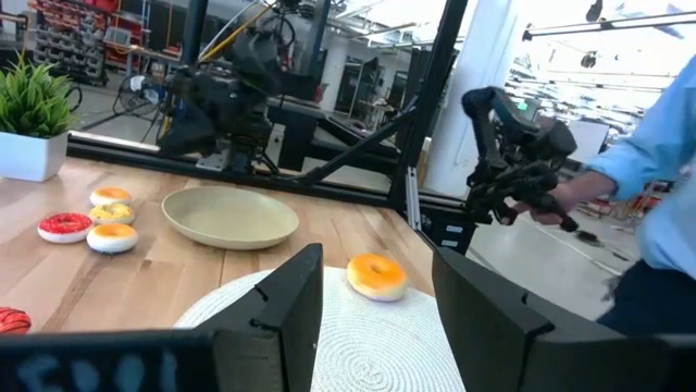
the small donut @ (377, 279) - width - 0.075 m
